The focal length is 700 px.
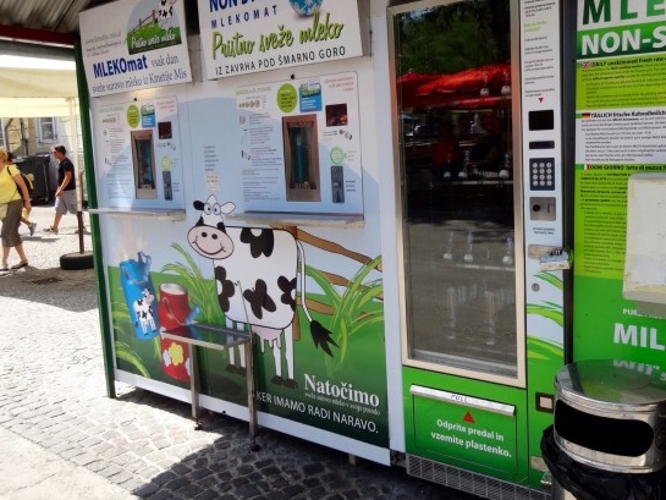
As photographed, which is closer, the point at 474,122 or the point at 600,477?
the point at 600,477

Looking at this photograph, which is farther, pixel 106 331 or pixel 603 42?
pixel 106 331

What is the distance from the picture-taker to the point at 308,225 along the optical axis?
383 cm

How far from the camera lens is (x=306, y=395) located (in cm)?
425

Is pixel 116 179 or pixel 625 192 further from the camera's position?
pixel 116 179

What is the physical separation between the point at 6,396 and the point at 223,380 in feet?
6.90

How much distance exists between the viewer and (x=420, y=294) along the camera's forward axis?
12.0 ft

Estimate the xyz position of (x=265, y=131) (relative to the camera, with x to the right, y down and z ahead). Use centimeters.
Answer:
(-39, -70, 413)

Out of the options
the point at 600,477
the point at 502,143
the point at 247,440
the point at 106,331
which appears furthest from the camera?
the point at 106,331

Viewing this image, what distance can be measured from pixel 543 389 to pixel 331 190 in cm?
154

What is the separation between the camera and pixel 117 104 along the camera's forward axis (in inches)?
199

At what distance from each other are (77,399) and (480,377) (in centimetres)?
349

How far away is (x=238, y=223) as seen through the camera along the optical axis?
437cm

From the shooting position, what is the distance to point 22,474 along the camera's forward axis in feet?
14.4

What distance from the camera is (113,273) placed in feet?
17.8

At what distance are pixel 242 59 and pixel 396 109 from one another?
111 cm

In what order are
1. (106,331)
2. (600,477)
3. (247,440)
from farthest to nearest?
1. (106,331)
2. (247,440)
3. (600,477)

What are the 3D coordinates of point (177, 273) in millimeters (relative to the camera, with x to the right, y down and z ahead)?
(-1072, 160, 4912)

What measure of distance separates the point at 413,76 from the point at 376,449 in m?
2.05

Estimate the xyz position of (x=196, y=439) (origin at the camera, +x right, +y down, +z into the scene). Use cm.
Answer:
(-89, 124, 465)

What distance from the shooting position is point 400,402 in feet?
12.4

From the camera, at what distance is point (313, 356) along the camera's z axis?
4.15 meters

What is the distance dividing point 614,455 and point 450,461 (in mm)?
1154
